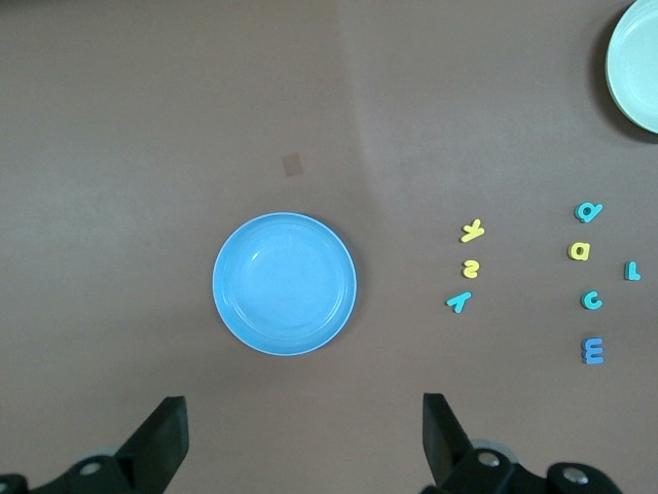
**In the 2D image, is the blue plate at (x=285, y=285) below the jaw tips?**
No.

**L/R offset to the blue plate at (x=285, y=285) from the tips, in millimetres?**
57 mm to the left.

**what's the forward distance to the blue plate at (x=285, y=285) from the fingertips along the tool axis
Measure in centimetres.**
40.2 cm.

